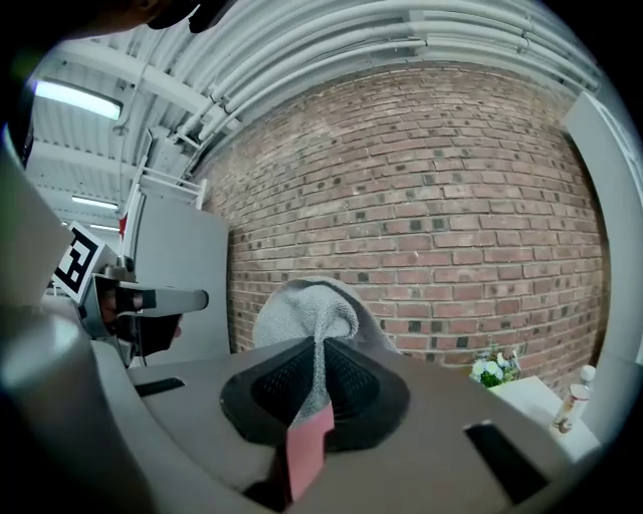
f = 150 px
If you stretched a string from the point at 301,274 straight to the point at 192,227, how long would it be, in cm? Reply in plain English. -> The Euclidean distance from the point at 301,274 to the point at 192,227 measures 61.4 centimetres.
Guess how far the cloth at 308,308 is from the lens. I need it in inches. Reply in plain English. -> Along the camera's viewing axis, the cloth at 308,308 is 4.5 inches out.
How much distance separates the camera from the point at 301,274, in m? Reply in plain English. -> Seen from the camera, the point at 301,274 lies at a depth of 0.660 metres.
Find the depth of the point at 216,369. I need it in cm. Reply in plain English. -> The point at 216,369 appears at a camera distance of 4.6 centimetres.
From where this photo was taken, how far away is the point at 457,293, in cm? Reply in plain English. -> In camera coordinates, the point at 457,293 has a depth of 40.0 centimetres.
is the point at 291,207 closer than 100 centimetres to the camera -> Yes.
